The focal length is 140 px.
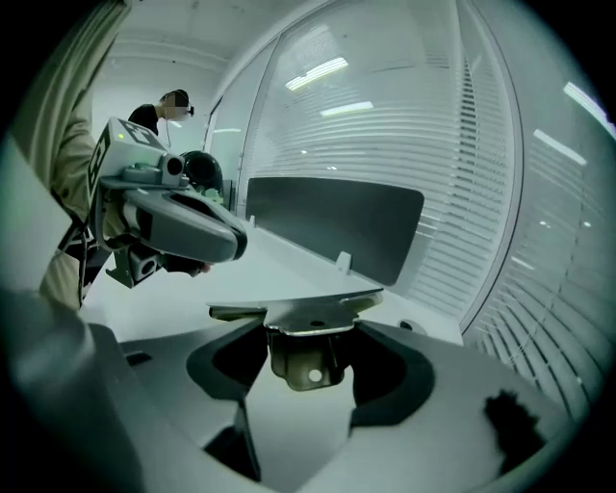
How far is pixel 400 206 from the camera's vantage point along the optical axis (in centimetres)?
29.5

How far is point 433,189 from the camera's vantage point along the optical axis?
11.03 inches

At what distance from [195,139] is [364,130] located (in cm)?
232.9

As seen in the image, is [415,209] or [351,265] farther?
[351,265]

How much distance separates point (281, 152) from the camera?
23.60 inches

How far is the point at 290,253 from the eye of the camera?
484 millimetres

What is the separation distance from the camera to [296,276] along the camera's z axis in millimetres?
361

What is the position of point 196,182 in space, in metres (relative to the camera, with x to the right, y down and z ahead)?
(-0.556, -0.311, 0.583)

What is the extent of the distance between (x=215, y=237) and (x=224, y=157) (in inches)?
51.71

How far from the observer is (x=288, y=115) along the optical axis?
1.791 ft

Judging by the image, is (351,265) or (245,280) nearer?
(245,280)

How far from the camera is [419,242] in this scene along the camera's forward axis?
1.052 feet

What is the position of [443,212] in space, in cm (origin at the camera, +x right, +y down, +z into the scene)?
(32.4, -7.9, 27.4)

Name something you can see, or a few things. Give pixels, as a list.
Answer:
- bracket (306, 359)

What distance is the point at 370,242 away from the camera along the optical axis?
0.358 m

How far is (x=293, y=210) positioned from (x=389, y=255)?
356mm

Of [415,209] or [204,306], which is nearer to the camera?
[204,306]

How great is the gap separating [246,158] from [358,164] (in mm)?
721
